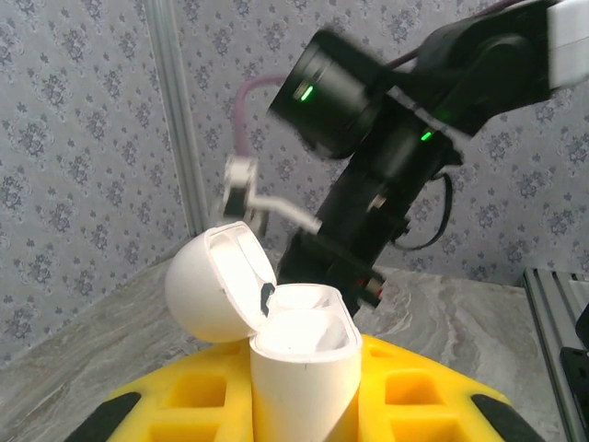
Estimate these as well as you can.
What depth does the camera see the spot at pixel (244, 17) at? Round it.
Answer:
about 70cm
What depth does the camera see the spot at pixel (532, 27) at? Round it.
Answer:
about 20cm
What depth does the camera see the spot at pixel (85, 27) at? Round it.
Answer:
about 60cm
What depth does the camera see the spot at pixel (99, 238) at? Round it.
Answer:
about 67cm
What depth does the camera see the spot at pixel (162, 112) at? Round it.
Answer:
about 79cm
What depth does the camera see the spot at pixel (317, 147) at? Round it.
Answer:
about 24cm
